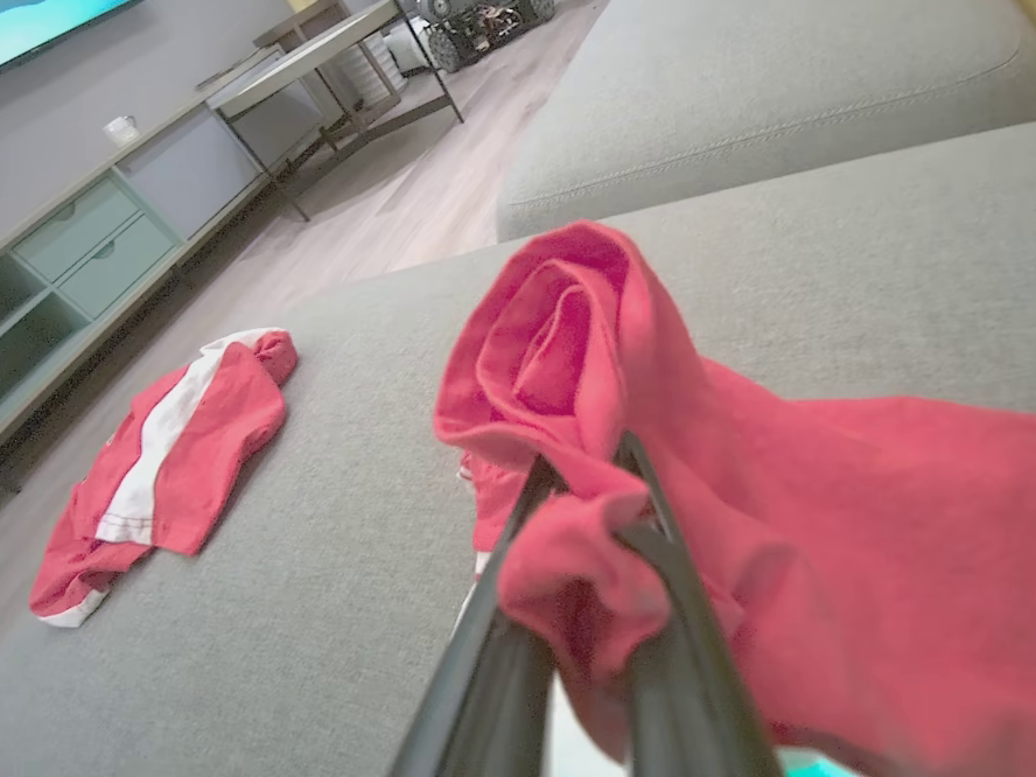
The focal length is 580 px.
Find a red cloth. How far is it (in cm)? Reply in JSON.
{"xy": [985, 617], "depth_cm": 14.7}
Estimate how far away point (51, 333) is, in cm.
196.9
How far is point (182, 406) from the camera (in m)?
0.412
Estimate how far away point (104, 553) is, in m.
0.374
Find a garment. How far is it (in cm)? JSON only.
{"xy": [149, 495], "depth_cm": 38.2}
